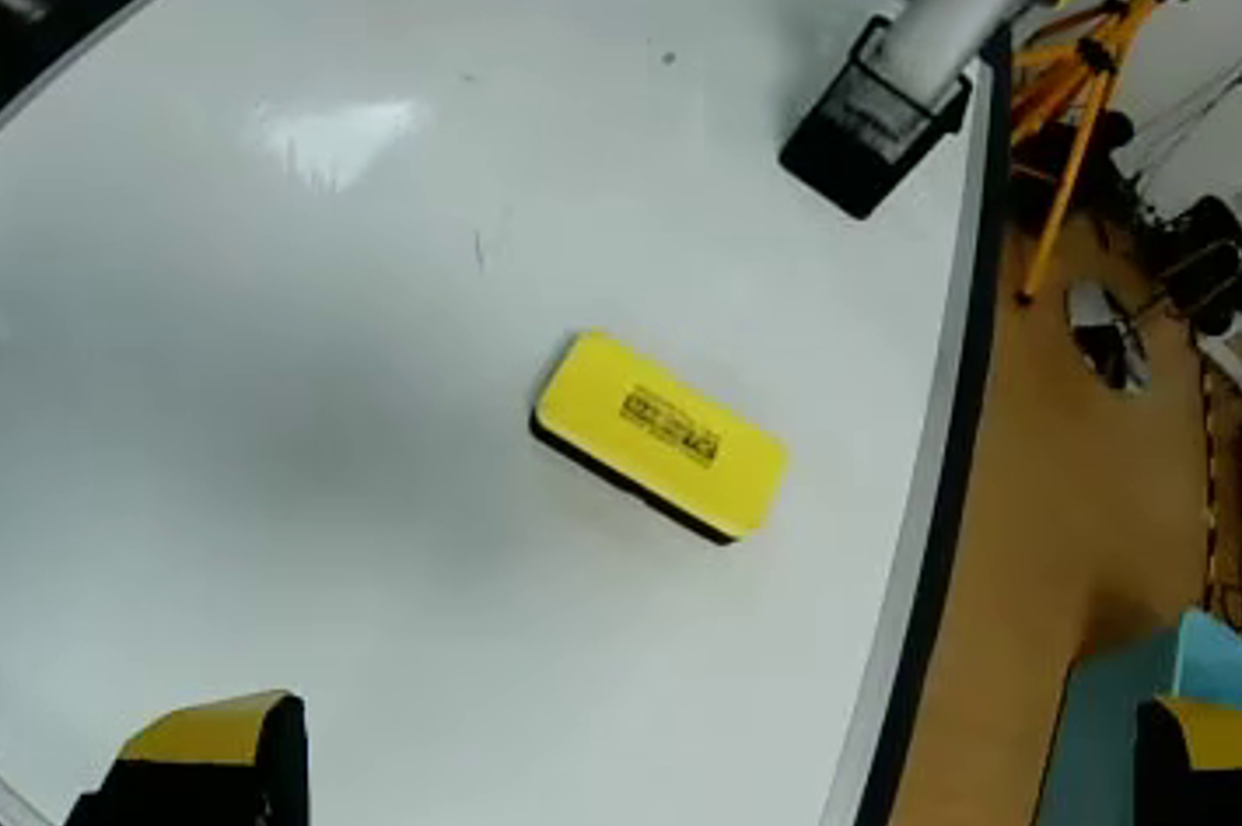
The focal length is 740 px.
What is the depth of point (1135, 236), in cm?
239.5
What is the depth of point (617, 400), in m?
0.313
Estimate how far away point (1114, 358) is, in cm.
189.8
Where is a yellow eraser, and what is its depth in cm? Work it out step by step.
Position in the image: (614, 407)
Edge pixels: (555, 376), (772, 503)
Apparent span = sqrt((772 - 555)^2 + (503 - 376)^2) = 251 px
True span: about 10.9 cm
Distance from the camera = focal length * true span / apparent span = 740 * 10.9 / 251 = 32.1 cm
